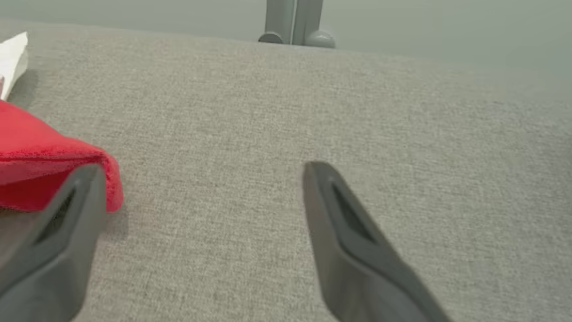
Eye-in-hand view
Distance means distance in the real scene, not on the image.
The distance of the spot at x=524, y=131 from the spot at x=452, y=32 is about 392 millimeters.
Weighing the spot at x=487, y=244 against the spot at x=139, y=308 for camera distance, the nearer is the spot at x=139, y=308.
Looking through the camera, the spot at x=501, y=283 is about 222 millimeters away.
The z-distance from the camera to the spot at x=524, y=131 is 313 millimeters.
